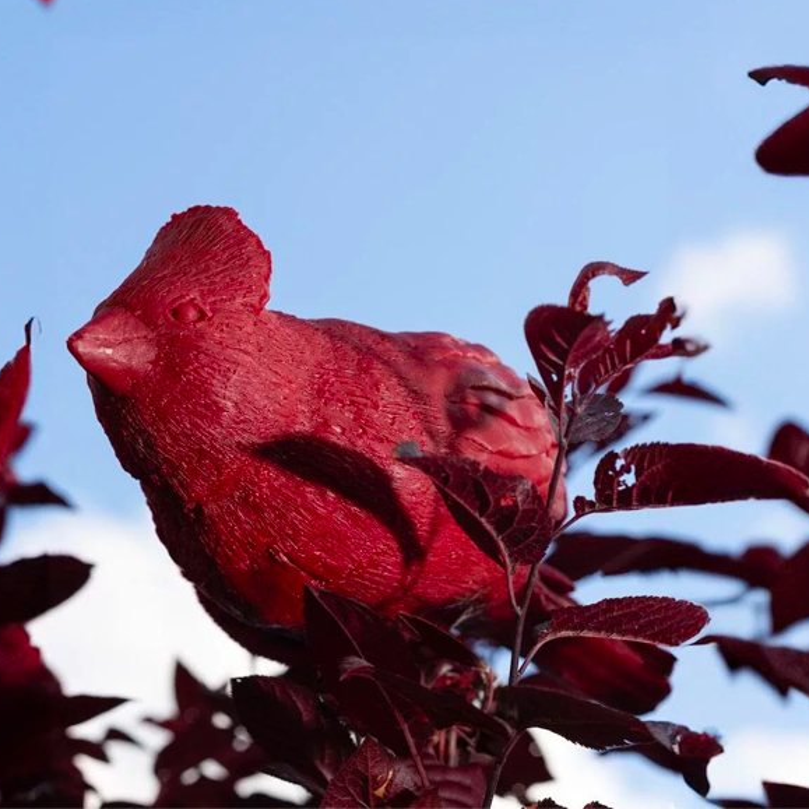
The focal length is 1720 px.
Q1. Measure the spot at (x=172, y=414) to the red bird sculpture near (x=295, y=433), straight line. Answer in inches. Digits only.
A1. 1.1

Q2. How far does the spot at (x=141, y=394) sit from the spot at (x=790, y=486) (inches)? Digits only.
A2. 5.7

Q3. How far back from the lens is the spot at (x=591, y=343) (inches)? Digits only.
A3. 15.0

Q4. So how far away from us is the red bird sculpture in this picture (inches)? Digits only.
A4. 15.5

Q5. Report the depth value at the spot at (x=172, y=414). Answer in inches. Digits only.
A5. 15.4

